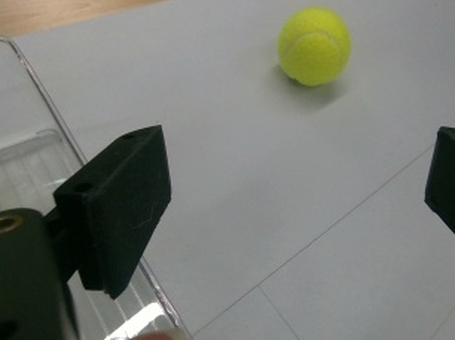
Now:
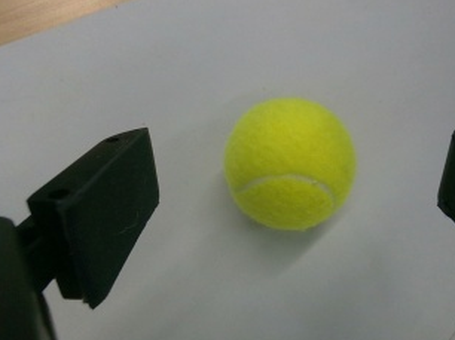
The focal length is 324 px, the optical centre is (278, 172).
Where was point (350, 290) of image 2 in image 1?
[354, 125]
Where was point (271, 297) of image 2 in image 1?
[306, 122]
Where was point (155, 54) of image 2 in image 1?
[228, 14]
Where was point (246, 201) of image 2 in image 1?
[292, 56]
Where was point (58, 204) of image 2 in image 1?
on the gripper
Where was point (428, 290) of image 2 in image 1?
[404, 131]
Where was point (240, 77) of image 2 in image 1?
[279, 27]
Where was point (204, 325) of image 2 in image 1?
[267, 130]
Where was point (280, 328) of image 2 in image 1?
[312, 136]
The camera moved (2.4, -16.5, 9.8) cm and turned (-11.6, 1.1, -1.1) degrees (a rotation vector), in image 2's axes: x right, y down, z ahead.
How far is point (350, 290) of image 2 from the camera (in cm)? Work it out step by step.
Same point in image 1: (354, 125)
Lens distortion: small
Corrected for the turn = (354, 125) rotated by (11.6, -1.1, 1.1) degrees = (353, 57)
Parallax in y = 57 - 290 = -233 px
Pixels from centre = 57 - 172 = -115 px
Depth = (focal length × move down - pixels from centre × move ahead) / parallax = (324 × (-16.5) - (-115) × 9.8) / (-233) = (-5346 - (-1127)) / (-233) = -4219 / (-233) = 18.1 cm
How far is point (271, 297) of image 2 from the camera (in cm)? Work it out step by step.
Same point in image 1: (306, 122)
Lens distortion: small
Corrected for the turn = (306, 122) rotated by (11.6, -1.1, 1.1) degrees = (303, 52)
Parallax in y = 52 - 297 = -245 px
Pixels from centre = 52 - 172 = -120 px
Depth = (focal length × move down - pixels from centre × move ahead) / parallax = (324 × (-16.5) - (-120) × 9.8) / (-245) = (-5346 - (-1176)) / (-245) = -4170 / (-245) = 17.0 cm
